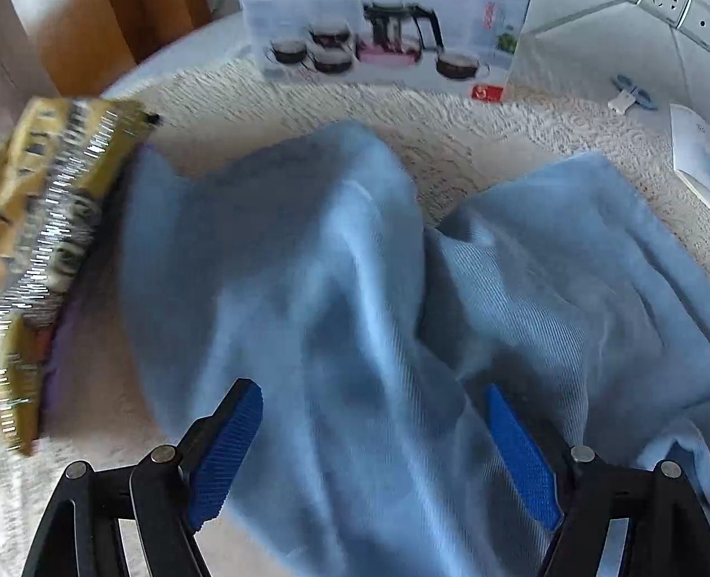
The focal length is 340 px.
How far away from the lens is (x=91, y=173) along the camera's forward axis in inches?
4.90

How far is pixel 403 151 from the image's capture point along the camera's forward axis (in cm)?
19.0

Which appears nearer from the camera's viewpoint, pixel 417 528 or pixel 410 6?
pixel 417 528

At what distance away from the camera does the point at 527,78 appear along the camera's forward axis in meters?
0.23

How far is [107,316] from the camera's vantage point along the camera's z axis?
15.7cm

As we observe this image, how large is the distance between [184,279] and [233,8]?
0.50 m

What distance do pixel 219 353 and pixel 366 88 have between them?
0.661 ft

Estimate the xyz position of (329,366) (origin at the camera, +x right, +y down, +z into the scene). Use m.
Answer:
(-0.010, 0.031, 0.133)

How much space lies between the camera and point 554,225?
159 mm

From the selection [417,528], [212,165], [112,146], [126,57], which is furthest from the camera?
[126,57]

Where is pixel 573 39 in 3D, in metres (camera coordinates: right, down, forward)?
(0.268, -0.309, 0.273)

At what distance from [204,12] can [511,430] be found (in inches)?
24.78

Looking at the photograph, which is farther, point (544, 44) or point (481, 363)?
point (544, 44)

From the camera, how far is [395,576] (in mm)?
97

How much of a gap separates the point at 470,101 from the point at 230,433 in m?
0.24

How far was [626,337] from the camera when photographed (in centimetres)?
12.8

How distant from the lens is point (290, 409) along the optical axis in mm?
128
